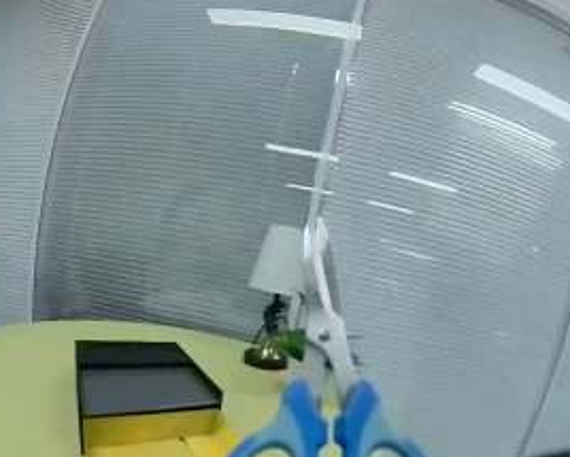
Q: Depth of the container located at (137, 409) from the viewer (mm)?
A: 361 mm
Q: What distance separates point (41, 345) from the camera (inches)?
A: 25.3 in
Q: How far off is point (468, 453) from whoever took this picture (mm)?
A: 938 mm
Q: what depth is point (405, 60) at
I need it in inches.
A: 45.5 in
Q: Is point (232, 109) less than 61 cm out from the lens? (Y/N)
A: N
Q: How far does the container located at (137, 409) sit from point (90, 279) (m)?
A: 0.965 m
